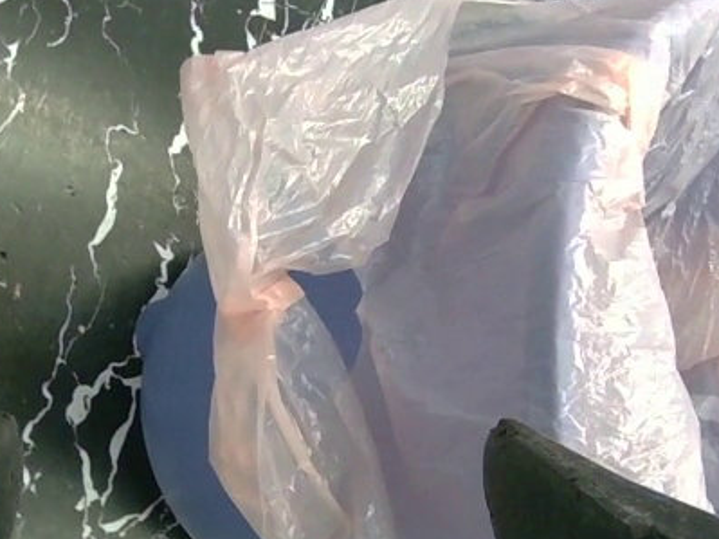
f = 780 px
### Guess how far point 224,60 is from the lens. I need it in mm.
Around 190 mm.

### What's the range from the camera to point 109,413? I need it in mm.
Looks like 384 mm.

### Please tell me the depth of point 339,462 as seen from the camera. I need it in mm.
Estimated at 199 mm.

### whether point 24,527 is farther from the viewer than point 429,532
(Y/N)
Y

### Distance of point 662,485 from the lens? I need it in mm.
Approximately 179 mm.

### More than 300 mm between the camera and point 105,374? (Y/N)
Y

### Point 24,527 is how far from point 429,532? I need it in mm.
Just about 239 mm.

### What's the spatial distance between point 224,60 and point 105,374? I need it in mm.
It's about 242 mm.

